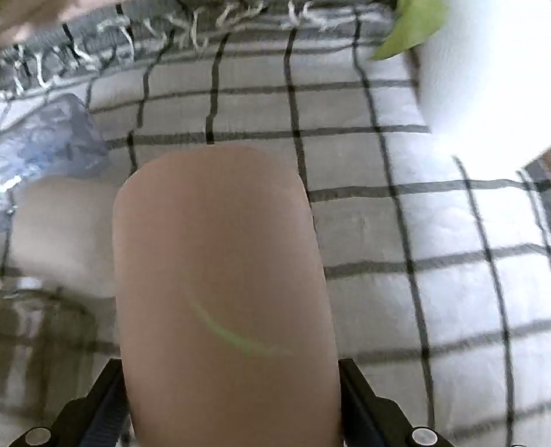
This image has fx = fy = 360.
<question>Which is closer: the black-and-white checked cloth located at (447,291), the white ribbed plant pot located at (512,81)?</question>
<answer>the white ribbed plant pot</answer>
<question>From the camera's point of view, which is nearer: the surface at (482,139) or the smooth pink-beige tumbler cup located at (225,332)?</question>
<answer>the smooth pink-beige tumbler cup located at (225,332)</answer>
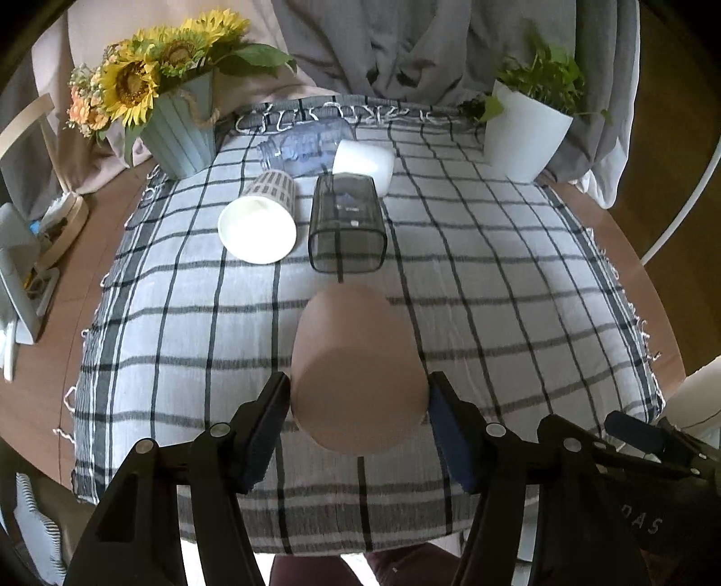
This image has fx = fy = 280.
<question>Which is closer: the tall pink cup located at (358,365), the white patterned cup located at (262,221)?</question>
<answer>the tall pink cup</answer>
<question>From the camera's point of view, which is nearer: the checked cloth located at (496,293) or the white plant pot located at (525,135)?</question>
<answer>the checked cloth</answer>
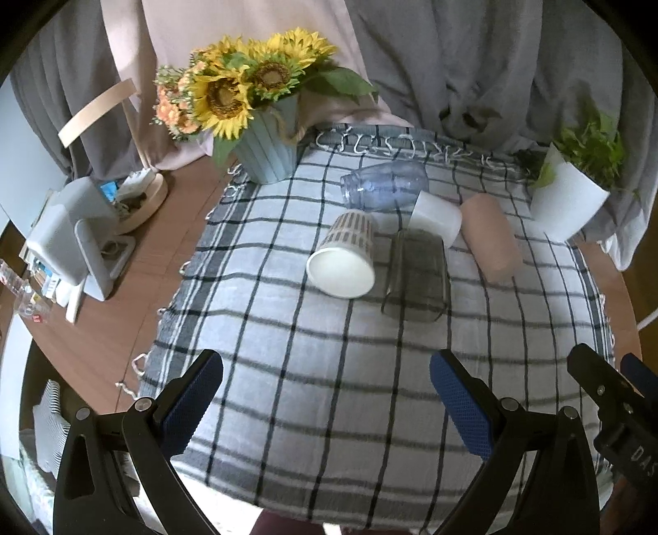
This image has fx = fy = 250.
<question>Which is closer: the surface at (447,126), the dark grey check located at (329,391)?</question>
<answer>the dark grey check located at (329,391)</answer>
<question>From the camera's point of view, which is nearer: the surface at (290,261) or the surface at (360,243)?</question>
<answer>the surface at (360,243)</answer>
